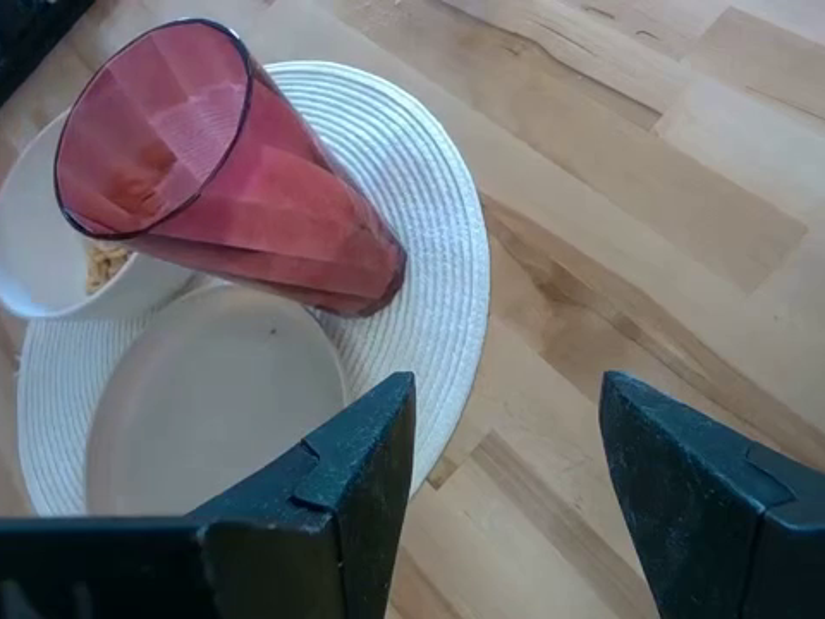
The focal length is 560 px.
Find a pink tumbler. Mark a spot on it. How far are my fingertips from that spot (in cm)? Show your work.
Where the fingertips would meet: at (524, 405), depth ≈ 10.9 cm
Pink tumbler: at (258, 207), depth ≈ 20.7 cm
Forward = object depth - fingertip depth = 20.7 - 10.9 = 9.8 cm
Right of the fingertips ≈ -8.8 cm
Down from the fingertips ≈ -5.6 cm
Distance = √(forward² + right² + down²) = √(9.8² + (-8.8)² + (-5.6)²) = 14.3 cm
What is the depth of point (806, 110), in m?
0.28
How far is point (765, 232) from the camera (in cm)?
27.5
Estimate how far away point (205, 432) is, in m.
0.34
